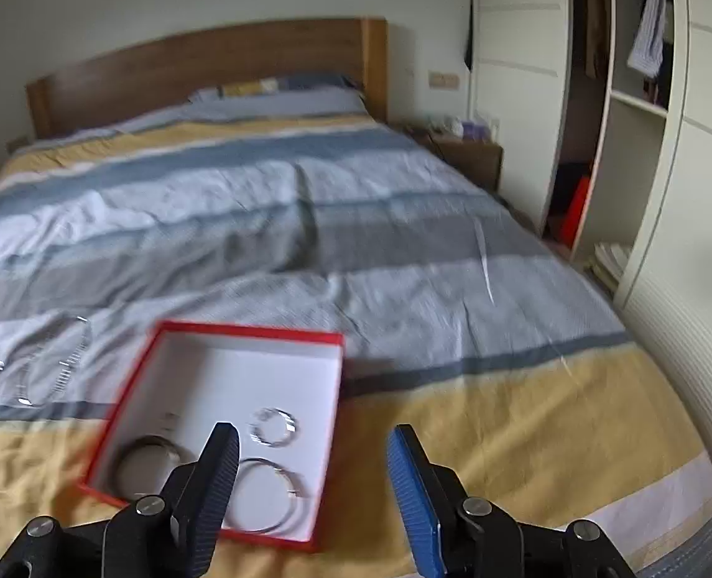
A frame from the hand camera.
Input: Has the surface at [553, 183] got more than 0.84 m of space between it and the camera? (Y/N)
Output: Y.
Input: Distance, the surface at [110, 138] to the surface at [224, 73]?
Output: Somewhere around 0.6 m.
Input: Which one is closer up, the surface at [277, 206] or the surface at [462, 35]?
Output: That's the surface at [277, 206].
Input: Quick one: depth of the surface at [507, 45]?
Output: Somewhere near 1.4 m.
